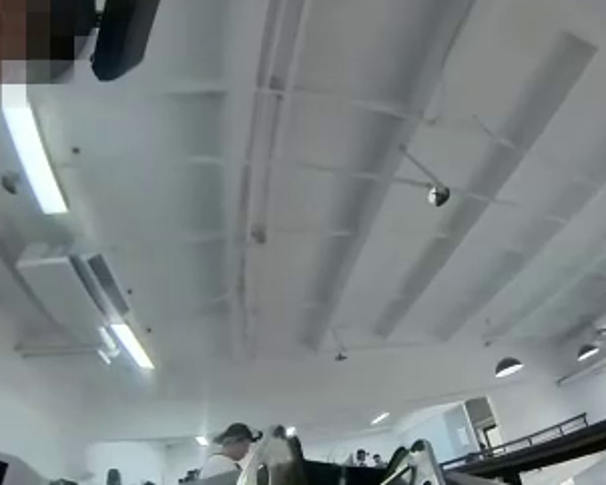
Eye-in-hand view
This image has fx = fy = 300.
The surface at (277,321) is how far from the camera?

~4.52 metres.

please estimate depth for the surface at (257,205)

~2.84 metres.

Which of the surface at (129,345) and the surface at (340,47) is at the front, depth-wise?

The surface at (340,47).

Estimate the camera's range to the surface at (173,361).

~4.67 metres.

